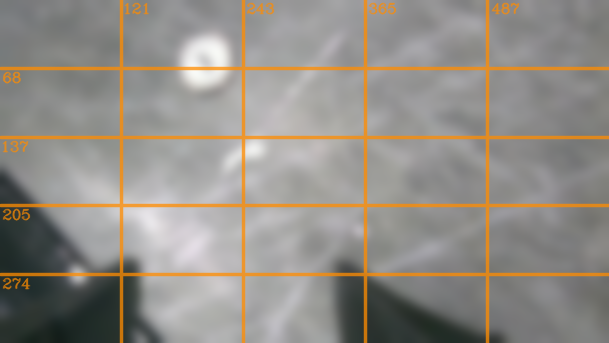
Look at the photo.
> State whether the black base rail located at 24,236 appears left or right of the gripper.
Left
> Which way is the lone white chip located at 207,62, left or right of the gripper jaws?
Left
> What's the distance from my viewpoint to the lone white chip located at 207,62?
26.7 cm
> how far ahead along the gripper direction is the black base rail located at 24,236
9.9 cm
